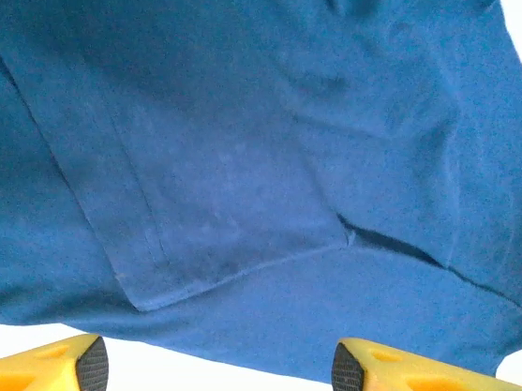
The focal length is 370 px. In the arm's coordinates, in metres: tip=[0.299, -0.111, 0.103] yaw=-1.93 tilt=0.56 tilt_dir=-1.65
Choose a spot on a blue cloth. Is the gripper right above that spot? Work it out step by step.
Blue cloth: pixel (248, 179)
Where the gripper would land: (121, 246)
Offset right in the image ≈ 0.069 m
Offset up in the image ≈ 0.023 m
Image right, in the arm's axes = (cos(yaw), sin(yaw)) = (cos(-1.93), sin(-1.93)) = (-0.352, -0.936)
Image up, in the arm's axes = (-sin(yaw), cos(yaw)) = (0.936, -0.352)
Move = offset right × image right + offset up × image up = 0.069 × (-0.352, -0.936) + 0.023 × (0.936, -0.352) = (-0.003, -0.073) m
New position = tip + move = (0.299, -0.111) + (-0.003, -0.073) = (0.296, -0.184) m
Distance to move = √((-0.003)² + (-0.073)²) = 0.073 m
Lined up (within 0.02 m)? 0.073 ≥ 0.02, so no
